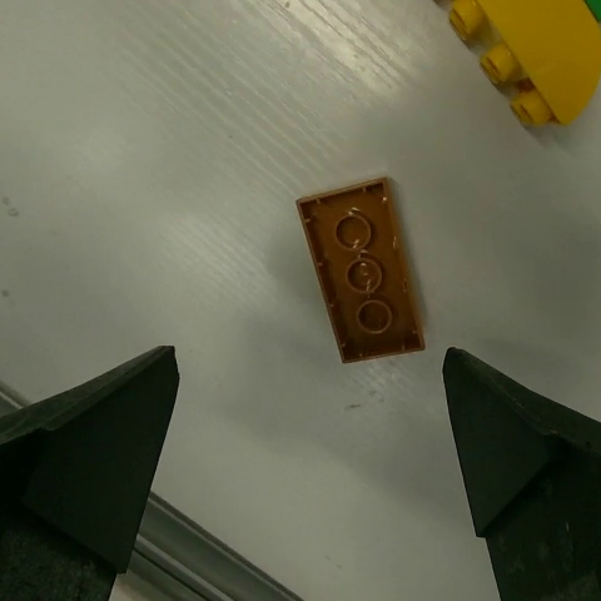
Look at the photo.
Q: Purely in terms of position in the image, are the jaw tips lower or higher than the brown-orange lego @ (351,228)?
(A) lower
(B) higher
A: (A)
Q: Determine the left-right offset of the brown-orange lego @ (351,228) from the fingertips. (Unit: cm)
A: Right by 1.4 cm
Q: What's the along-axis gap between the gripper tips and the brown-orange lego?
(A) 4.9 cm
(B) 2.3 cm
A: (A)
